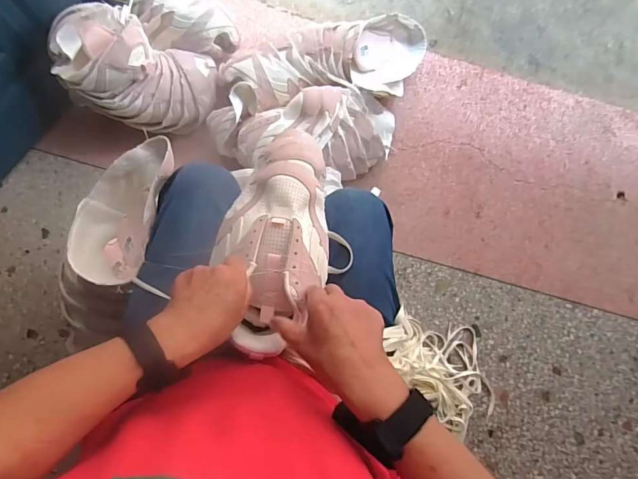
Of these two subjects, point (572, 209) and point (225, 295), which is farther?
point (572, 209)

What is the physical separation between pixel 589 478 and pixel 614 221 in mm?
638

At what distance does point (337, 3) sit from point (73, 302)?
0.98 metres

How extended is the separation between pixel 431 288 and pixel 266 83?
0.59 metres

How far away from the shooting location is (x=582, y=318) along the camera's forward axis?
108.3 centimetres

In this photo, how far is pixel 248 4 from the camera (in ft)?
3.41

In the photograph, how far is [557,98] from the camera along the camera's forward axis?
1.18m

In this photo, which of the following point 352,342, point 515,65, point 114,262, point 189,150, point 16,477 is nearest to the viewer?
point 16,477

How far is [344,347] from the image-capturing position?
366 mm

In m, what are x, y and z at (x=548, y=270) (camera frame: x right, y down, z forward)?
(0.552, 0.078, 1.074)

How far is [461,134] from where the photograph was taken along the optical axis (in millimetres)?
1083

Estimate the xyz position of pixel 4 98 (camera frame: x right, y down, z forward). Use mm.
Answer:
(-599, -268, 728)

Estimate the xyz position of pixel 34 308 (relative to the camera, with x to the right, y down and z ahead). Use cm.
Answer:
(-63.4, 15.3, 84.6)

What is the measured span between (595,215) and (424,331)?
0.55 m

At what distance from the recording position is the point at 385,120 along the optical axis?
3.294 feet

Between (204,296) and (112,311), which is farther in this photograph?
(112,311)

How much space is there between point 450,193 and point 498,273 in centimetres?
22.5

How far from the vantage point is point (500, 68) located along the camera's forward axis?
1174 millimetres

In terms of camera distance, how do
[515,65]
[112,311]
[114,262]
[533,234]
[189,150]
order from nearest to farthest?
[112,311] < [114,262] < [189,150] < [533,234] < [515,65]

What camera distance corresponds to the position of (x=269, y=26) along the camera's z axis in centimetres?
103.2

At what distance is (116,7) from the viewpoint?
0.81 m

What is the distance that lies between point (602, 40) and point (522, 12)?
264 mm

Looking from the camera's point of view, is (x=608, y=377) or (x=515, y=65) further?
(x=515, y=65)
